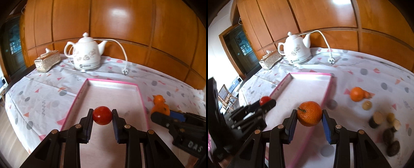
distance camera to the surface at (x=244, y=59)	273.5 cm.
distance camera to the surface at (x=337, y=142)	6.2 cm.
distance camera to the stem near (x=303, y=110)	10.5 cm.
distance camera to the surface at (x=261, y=40)	72.4 cm.
distance camera to the surface at (x=373, y=89)	19.8 cm.
distance camera to the surface at (x=271, y=80)	40.1 cm.
3D dist the surface at (x=367, y=43) to the stem near (x=303, y=110)	42.7 cm.
